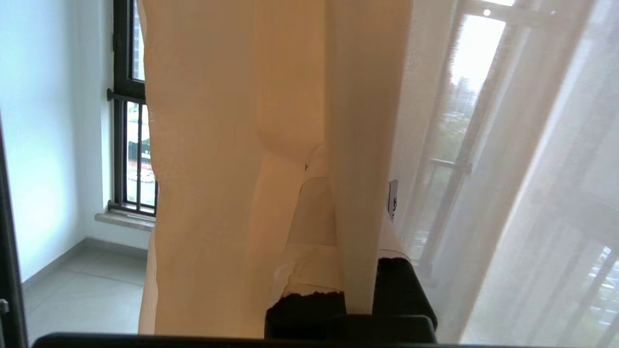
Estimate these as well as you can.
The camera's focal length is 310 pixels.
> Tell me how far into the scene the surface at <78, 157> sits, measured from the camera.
Depth: 183.5 centimetres.
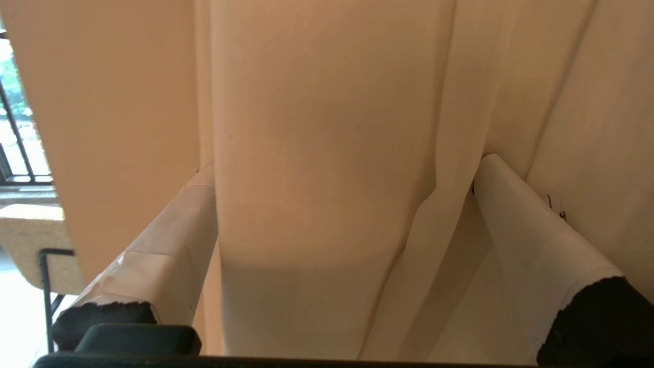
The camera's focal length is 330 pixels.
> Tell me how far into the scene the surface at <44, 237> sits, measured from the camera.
Depth: 97.5 centimetres.
